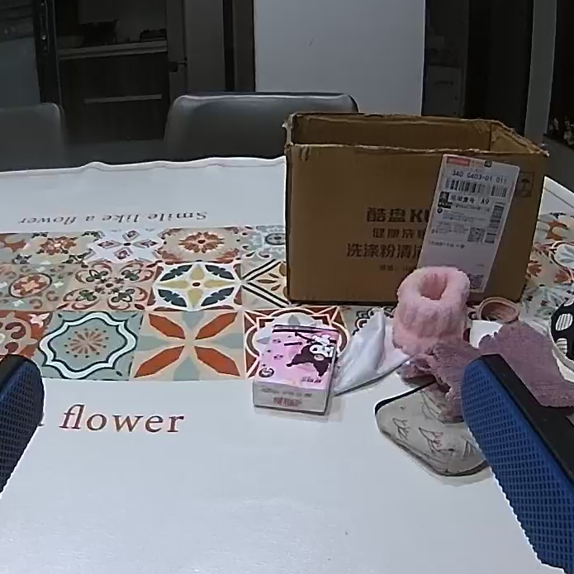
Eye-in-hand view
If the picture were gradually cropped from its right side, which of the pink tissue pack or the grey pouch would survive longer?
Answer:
The pink tissue pack.
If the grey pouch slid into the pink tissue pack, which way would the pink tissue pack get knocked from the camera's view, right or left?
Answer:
Left.
